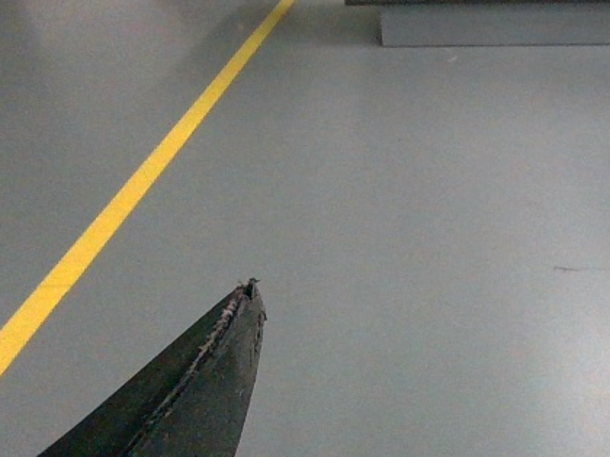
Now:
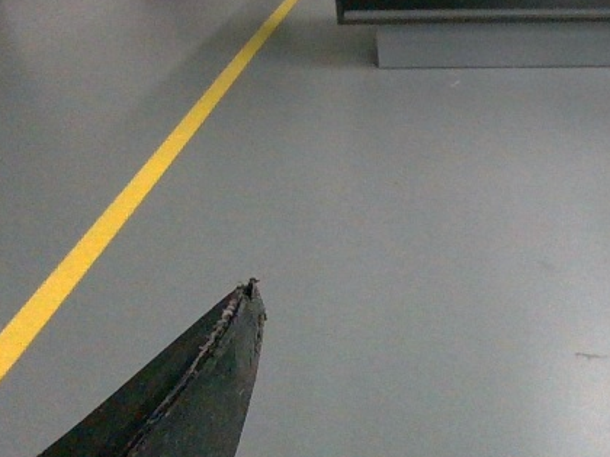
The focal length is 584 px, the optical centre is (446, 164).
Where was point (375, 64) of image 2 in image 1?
[379, 43]
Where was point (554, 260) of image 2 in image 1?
[541, 201]
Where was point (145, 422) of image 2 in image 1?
on the gripper
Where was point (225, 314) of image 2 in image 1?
on the gripper
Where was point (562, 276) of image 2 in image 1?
[548, 213]
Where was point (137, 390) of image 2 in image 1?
on the gripper
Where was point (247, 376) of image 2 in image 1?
on the gripper
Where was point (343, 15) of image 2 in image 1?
out of view
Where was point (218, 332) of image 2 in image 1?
on the gripper
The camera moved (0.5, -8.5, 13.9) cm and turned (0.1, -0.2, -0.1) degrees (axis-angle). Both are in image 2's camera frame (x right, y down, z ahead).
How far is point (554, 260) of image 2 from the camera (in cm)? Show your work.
Match in image 1: (541, 201)
Lens distortion: small
Without the rotation = (541, 201) rotated by (-0.1, 0.2, 0.1) degrees = (543, 202)
Disparity in y = 202 - 260 = -58 px
Pixels from centre = 202 - 164 = 38 px
Depth = (focal length * move down - pixels from centre * move ahead) / disparity = (584 * (-8.5) - 38 * 13.9) / (-58) = (-4964 - 528.2) / (-58) = -5492.2 / (-58) = 94.7 cm
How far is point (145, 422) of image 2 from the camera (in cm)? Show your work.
Match in image 1: it moves with the camera, so can't triangulate
Depth ~ 6.9 cm
